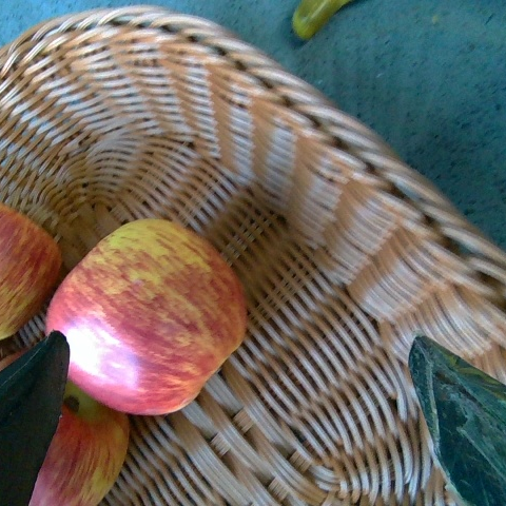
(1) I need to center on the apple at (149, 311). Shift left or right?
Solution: left
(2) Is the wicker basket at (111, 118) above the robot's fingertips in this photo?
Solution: yes
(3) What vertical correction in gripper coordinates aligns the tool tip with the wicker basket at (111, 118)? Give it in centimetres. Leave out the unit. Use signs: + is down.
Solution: -2.0
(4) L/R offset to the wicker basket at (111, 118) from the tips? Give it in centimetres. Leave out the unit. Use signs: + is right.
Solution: -5.6
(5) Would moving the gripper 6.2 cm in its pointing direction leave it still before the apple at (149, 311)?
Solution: no
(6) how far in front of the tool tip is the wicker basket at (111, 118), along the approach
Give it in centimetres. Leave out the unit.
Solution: 16.5
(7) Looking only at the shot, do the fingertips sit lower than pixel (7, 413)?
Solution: no
